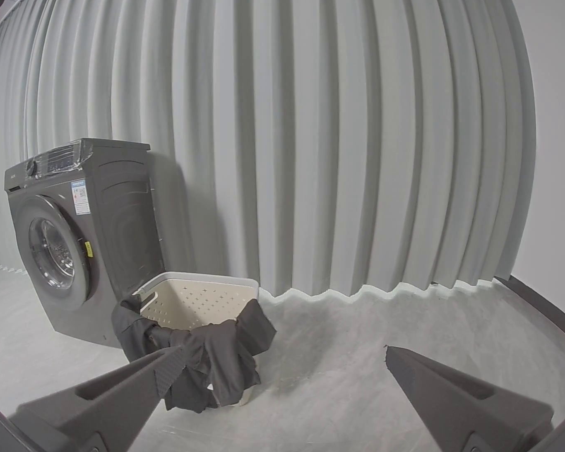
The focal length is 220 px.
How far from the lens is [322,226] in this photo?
1.041m

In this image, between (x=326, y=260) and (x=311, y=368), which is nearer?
(x=311, y=368)

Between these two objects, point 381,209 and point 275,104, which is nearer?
point 275,104

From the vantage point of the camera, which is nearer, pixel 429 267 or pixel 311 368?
pixel 311 368

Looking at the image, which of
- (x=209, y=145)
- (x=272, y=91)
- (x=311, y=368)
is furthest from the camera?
(x=209, y=145)

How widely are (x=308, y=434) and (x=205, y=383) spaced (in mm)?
336

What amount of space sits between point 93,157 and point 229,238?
2.345ft

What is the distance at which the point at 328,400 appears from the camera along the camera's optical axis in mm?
561

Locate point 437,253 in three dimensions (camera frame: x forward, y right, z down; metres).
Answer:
(1.044, 0.869, 0.143)

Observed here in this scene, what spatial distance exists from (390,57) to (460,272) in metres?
1.301

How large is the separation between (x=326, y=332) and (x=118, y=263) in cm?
90.1

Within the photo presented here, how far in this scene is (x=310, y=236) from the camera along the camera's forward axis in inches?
41.55

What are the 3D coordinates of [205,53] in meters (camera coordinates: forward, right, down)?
(0.868, -0.371, -0.858)

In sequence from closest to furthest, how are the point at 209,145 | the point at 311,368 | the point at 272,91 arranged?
the point at 311,368
the point at 272,91
the point at 209,145

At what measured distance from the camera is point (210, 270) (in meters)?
1.143

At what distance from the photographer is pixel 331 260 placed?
1138 millimetres

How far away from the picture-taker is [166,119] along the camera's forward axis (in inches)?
37.66

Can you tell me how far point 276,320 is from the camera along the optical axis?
98.0 centimetres

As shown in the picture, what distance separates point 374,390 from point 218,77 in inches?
57.51

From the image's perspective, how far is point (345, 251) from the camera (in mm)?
1084

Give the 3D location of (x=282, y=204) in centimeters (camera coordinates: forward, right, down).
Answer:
(102.4, 0.2, -10.2)

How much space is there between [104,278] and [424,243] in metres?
1.484

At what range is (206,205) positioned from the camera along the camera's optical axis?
1.062 metres
